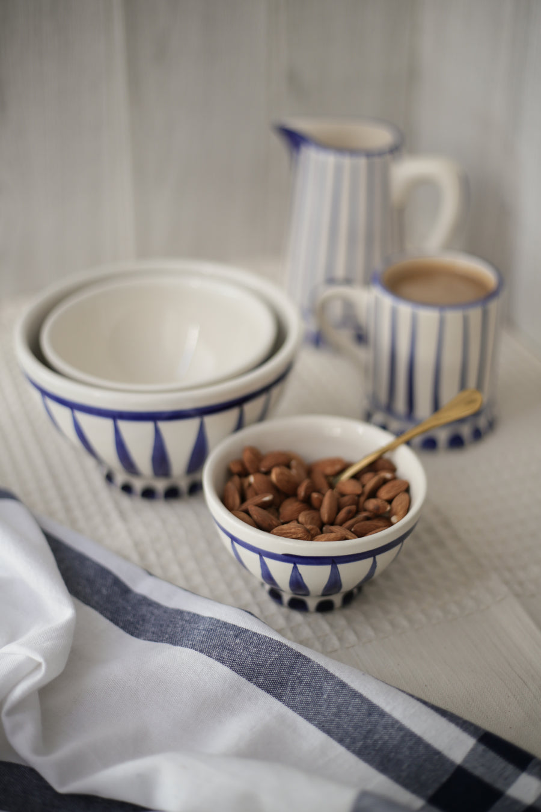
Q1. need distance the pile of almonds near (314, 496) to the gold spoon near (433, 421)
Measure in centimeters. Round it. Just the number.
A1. 10

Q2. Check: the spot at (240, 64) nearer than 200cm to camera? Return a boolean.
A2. true

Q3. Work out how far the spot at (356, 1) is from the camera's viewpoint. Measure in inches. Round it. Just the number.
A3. 38

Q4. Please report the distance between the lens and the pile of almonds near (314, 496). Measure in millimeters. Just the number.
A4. 666

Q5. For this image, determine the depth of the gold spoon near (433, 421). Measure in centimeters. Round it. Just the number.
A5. 71

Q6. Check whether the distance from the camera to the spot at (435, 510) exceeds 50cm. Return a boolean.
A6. true

